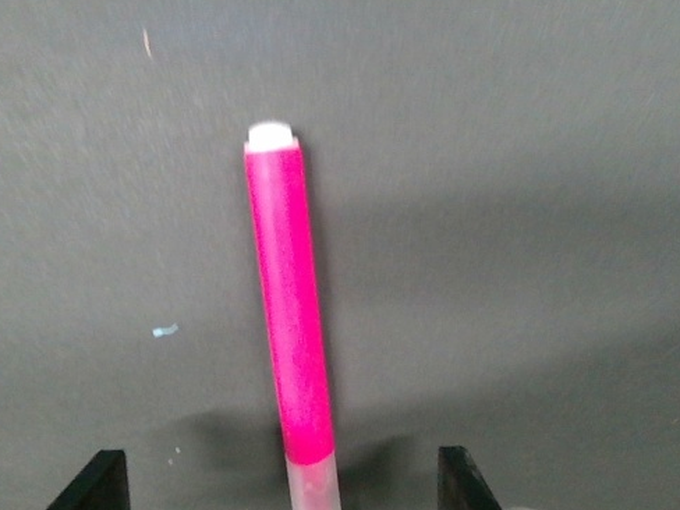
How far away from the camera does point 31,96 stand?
6.25 inches

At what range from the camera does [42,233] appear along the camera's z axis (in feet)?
0.54

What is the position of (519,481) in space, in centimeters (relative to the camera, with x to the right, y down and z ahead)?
(5.9, 7.4, 17.6)

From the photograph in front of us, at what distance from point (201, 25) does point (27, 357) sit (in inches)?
4.68

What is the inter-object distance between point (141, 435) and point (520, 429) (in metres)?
0.12

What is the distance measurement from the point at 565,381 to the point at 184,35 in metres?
0.15

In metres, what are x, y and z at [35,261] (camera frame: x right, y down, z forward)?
(-0.097, 0.002, 0.167)

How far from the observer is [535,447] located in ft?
0.57

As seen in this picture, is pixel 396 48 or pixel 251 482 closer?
pixel 396 48

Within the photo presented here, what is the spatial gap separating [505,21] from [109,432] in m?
0.18

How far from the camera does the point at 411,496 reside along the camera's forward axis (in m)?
0.18

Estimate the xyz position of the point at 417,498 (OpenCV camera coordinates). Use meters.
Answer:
(0.026, 0.081, 0.177)

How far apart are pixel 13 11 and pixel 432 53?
121 mm

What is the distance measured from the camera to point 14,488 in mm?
180

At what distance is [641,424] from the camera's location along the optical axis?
0.17 m

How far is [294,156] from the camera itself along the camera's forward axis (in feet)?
0.50

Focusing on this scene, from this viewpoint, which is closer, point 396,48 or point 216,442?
point 396,48

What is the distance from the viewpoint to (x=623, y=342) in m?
0.17

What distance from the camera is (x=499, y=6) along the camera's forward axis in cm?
15.3
